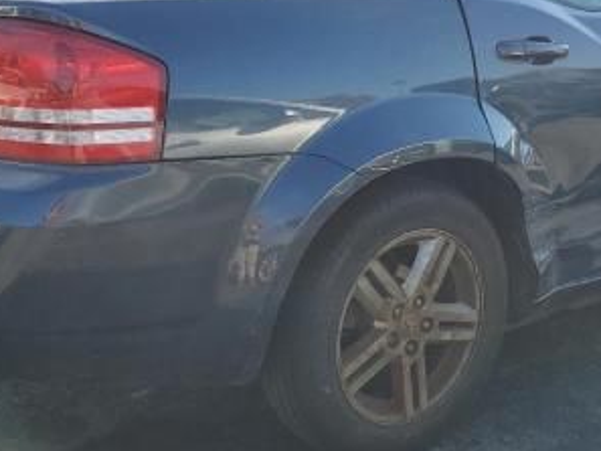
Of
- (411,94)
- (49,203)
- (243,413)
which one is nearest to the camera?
(49,203)

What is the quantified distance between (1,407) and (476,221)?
1478 mm

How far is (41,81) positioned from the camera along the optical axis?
7.46 feet

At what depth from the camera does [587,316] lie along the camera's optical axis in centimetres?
402

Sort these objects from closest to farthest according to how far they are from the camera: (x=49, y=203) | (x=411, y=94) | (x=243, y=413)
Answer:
(x=49, y=203) < (x=411, y=94) < (x=243, y=413)

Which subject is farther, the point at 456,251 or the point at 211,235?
the point at 456,251

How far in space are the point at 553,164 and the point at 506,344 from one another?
979mm

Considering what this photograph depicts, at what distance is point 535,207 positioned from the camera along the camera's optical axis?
297 centimetres

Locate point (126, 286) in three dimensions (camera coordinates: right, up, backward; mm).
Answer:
(-369, -130, -2352)

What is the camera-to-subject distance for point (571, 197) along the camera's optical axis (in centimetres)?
306

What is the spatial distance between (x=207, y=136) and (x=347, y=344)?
734 mm

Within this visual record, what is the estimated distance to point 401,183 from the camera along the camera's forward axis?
2.74 m

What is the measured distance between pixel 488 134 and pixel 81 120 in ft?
3.51

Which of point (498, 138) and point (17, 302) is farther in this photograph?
point (498, 138)

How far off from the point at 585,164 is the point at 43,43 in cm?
157

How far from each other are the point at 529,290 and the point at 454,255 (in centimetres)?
32

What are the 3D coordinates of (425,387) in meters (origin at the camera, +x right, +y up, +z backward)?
(0.34, -0.44, -2.91)

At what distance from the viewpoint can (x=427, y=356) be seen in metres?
2.97

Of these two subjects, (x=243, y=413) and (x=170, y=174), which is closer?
(x=170, y=174)

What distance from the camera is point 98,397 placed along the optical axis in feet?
10.8

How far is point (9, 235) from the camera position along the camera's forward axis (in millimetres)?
2260

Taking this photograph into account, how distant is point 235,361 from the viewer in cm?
254

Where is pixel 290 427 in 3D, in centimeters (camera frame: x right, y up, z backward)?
(-2, -51, -278)
